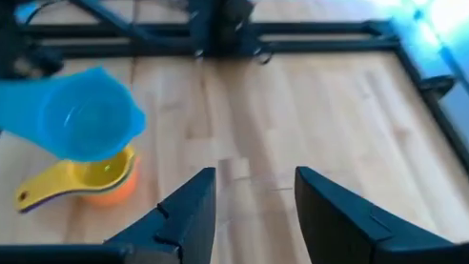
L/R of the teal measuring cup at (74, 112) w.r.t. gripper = left
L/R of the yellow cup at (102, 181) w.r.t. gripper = left
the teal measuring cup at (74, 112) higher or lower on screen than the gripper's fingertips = higher
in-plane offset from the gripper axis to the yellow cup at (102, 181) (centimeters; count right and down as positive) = -17.3, 14.8
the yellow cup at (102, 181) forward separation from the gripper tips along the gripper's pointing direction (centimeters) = 24.7
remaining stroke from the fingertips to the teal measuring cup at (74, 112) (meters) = 0.119
